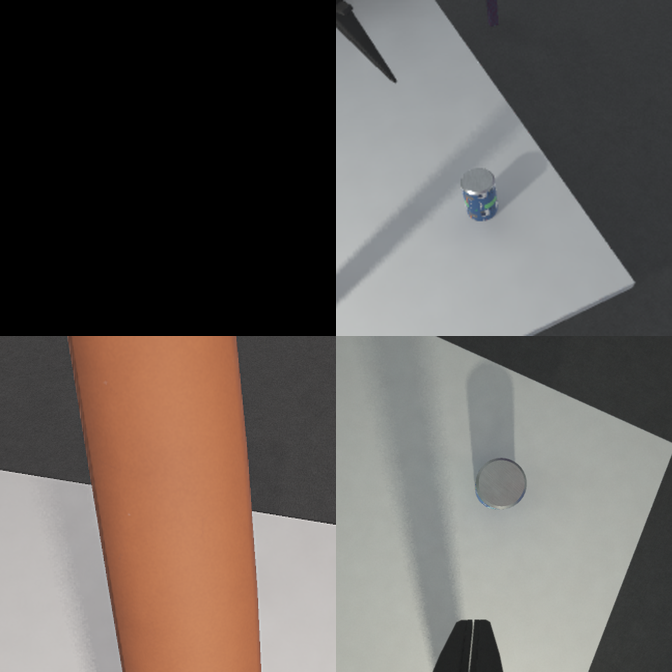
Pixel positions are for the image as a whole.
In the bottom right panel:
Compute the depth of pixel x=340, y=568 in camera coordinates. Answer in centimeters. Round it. approx. 47 cm
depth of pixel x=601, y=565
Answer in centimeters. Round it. approx. 52 cm
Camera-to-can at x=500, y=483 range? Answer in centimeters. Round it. approx. 39 cm
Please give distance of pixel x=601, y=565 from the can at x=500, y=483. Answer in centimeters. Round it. approx. 27 cm
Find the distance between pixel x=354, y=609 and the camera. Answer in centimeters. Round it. approx. 47 cm
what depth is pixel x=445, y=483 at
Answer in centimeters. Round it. approx. 49 cm
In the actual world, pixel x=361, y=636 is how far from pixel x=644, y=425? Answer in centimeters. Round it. approx. 149 cm
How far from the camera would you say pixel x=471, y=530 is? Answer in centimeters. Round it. approx. 49 cm
